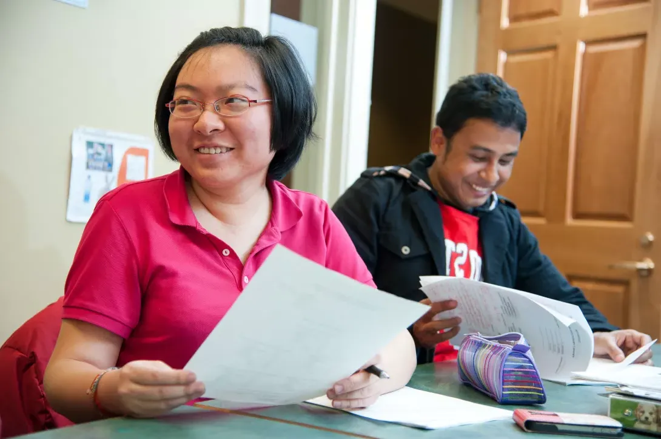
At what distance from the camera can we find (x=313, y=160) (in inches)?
117

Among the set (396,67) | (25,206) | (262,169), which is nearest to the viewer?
(262,169)

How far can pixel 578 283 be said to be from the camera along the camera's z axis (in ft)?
9.62

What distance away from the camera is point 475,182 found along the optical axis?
1.71m

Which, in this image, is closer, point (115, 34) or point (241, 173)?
point (241, 173)

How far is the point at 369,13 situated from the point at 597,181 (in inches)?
51.1

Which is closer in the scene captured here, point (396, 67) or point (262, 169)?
point (262, 169)

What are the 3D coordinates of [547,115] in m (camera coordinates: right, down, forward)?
(1.04, -0.50, 3.06)

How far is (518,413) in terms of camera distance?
835 mm

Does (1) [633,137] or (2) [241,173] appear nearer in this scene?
(2) [241,173]

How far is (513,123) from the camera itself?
1.66 metres

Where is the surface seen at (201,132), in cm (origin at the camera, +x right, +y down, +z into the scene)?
(-20, -13, 97)

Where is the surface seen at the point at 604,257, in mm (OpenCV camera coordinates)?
(1223, 168, 2848)

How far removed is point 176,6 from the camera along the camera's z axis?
204cm

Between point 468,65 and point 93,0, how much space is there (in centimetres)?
217

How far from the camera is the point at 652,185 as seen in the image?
2.72 metres

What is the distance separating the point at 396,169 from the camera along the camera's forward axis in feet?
5.99

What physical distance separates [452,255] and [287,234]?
74cm

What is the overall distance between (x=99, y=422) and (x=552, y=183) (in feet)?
8.81

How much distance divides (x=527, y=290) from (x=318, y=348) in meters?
1.27

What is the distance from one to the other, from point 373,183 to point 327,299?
1108 millimetres

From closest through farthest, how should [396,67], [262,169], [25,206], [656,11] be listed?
[262,169], [25,206], [656,11], [396,67]

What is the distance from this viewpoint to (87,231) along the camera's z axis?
941mm
